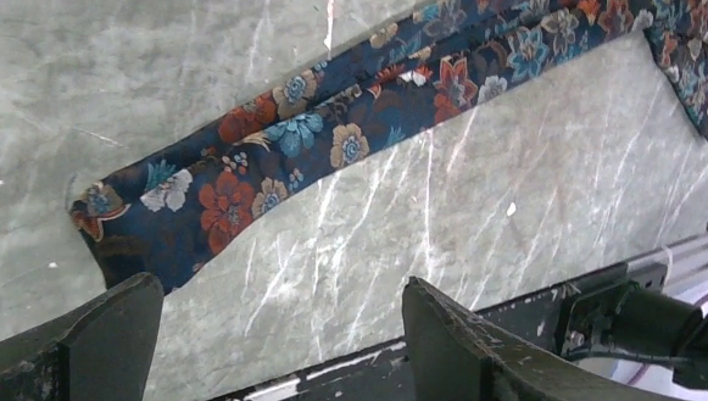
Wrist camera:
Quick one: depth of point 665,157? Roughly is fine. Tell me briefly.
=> Around 54 centimeters.
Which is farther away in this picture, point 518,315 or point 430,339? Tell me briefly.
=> Farther: point 518,315
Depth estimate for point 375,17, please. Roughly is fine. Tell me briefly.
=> It's about 26 centimeters away.
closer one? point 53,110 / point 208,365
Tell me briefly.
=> That would be point 53,110.
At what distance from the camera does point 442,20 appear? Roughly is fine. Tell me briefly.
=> Around 29 centimeters.
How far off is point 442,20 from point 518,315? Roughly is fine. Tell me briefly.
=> About 24 centimeters.
